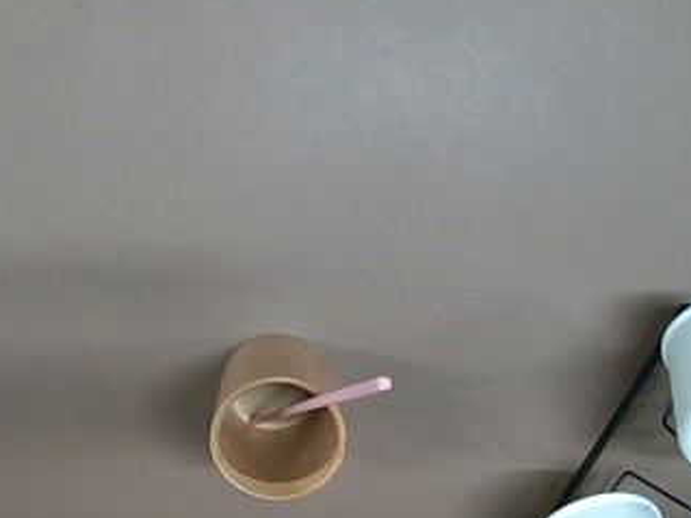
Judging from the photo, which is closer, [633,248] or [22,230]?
[22,230]

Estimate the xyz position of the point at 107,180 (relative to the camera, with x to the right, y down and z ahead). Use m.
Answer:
(-0.173, -0.057, 0.597)

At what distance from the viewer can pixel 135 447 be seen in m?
0.624

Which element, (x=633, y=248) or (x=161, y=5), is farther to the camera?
(x=633, y=248)

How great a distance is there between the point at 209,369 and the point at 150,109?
195 millimetres

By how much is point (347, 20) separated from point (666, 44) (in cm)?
22.5

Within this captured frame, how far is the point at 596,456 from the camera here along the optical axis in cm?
64.9

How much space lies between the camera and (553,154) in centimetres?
62.3

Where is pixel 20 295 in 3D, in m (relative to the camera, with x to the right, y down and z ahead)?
(-0.241, 0.027, 0.601)

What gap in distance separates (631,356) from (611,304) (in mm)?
43

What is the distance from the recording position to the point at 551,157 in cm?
62.3

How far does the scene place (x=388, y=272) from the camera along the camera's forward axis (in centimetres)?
62.4

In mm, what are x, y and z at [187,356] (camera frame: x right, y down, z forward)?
(-119, 73, 618)

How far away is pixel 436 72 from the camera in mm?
608

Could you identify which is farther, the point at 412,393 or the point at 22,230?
the point at 412,393

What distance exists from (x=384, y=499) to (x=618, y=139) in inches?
12.50

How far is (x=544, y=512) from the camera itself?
0.659 meters

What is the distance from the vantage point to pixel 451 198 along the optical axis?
62.1cm

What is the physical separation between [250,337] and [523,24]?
296mm

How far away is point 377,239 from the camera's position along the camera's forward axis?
620mm

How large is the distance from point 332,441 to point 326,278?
14.1cm
